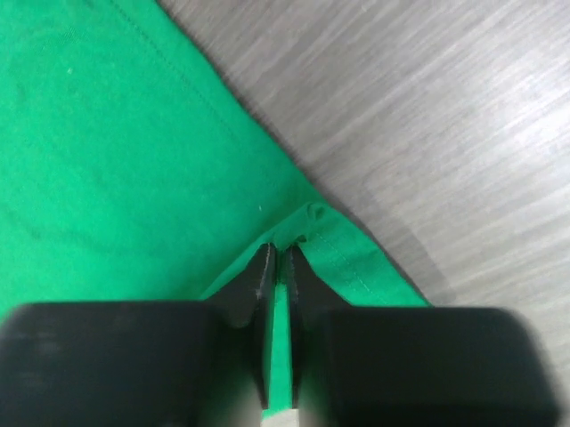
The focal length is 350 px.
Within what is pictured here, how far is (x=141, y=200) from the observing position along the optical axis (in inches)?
7.71

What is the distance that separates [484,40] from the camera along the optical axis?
0.129m

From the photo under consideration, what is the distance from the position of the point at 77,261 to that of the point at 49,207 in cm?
3.9

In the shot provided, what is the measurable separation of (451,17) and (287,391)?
0.687ft

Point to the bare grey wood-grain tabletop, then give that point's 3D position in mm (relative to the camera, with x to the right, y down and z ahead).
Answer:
[427,133], at (59, -33, 145)

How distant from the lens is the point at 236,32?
151 mm

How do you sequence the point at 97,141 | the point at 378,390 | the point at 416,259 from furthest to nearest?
1. the point at 97,141
2. the point at 416,259
3. the point at 378,390

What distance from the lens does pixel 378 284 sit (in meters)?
0.171

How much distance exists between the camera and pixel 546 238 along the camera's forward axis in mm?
148

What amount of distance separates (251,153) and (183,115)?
3.9cm

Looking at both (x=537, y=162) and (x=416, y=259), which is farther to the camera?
(x=416, y=259)

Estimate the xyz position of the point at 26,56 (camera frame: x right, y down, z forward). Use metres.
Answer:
(-0.137, -0.083, 0.182)

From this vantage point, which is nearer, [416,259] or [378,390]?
[378,390]

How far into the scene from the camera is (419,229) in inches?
6.35

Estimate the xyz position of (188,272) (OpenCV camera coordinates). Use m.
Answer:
(-0.058, 0.035, 0.206)

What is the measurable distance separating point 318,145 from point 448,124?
5.5 cm

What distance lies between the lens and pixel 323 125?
156mm

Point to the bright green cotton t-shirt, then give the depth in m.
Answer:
[107,151], 0.190 m

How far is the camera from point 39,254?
235mm
